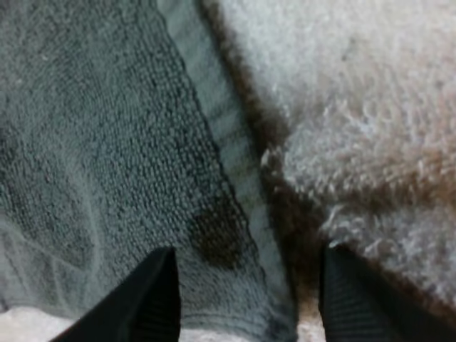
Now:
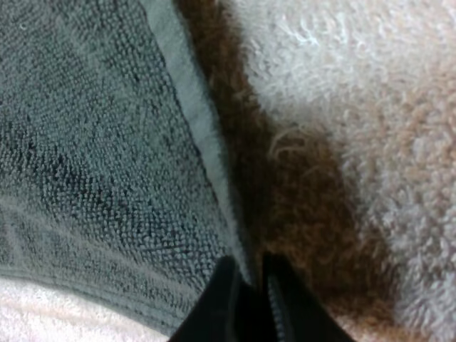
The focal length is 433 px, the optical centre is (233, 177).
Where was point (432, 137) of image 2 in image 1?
out of view
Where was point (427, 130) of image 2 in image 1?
out of view
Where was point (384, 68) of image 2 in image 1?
out of view
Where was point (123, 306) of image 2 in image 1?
out of view
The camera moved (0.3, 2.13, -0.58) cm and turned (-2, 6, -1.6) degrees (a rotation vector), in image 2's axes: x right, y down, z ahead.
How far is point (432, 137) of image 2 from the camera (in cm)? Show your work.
Match in image 1: out of view, so can't triangulate
Estimated depth ≈ 10.6 cm
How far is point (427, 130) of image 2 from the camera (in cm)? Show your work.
Match in image 1: out of view, so can't triangulate
Estimated depth ≈ 10.6 cm
